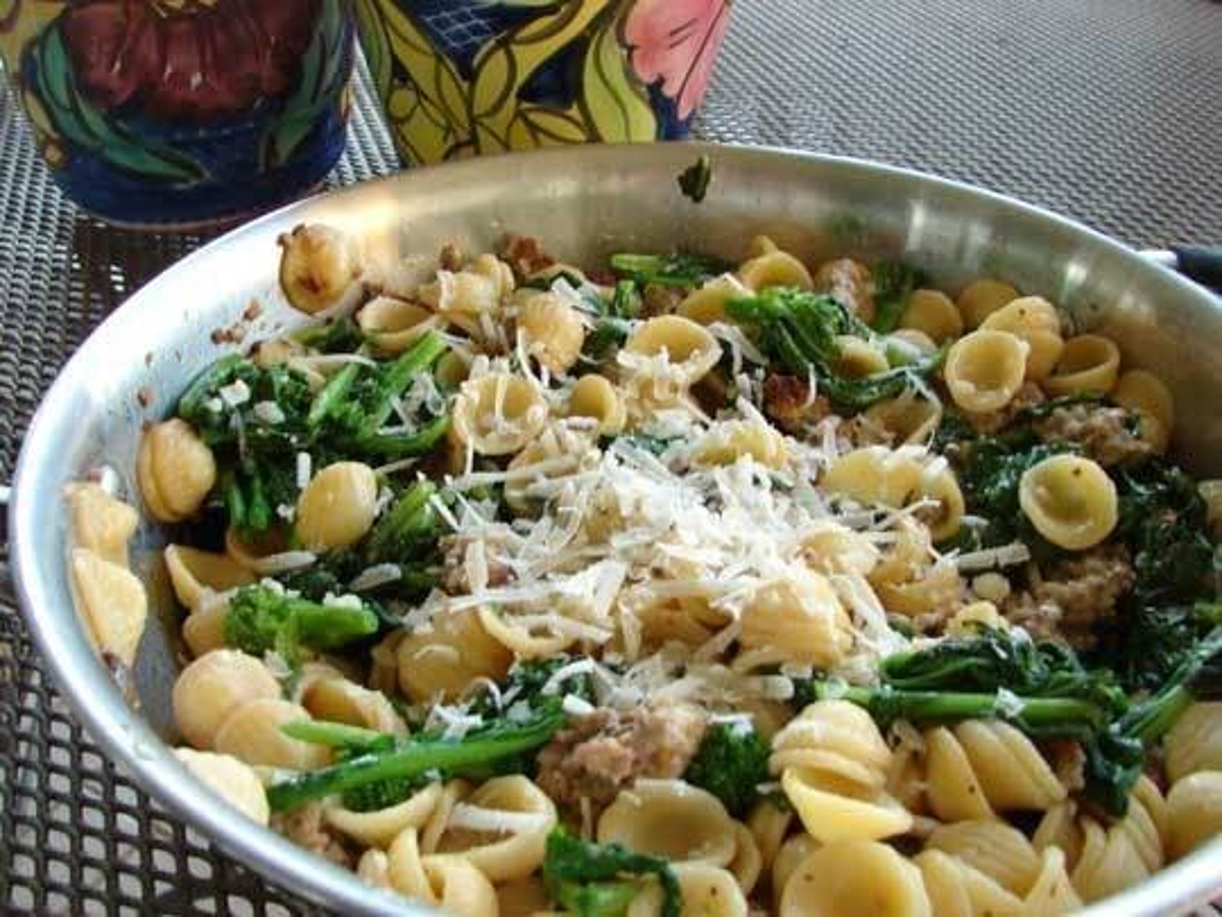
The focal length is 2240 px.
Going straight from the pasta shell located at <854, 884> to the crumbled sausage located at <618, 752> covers 5.0 centimeters.
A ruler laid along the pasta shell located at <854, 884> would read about 2.5 centimeters.
